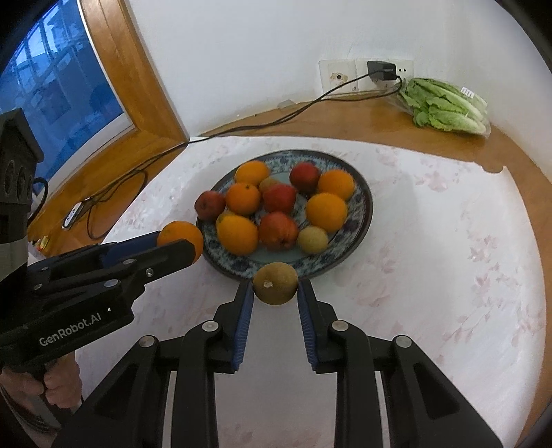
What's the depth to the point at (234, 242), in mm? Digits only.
171

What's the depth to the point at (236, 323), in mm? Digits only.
82

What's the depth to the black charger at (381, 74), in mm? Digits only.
315

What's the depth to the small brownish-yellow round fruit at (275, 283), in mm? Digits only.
116

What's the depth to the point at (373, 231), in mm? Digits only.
181

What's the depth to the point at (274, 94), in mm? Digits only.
399

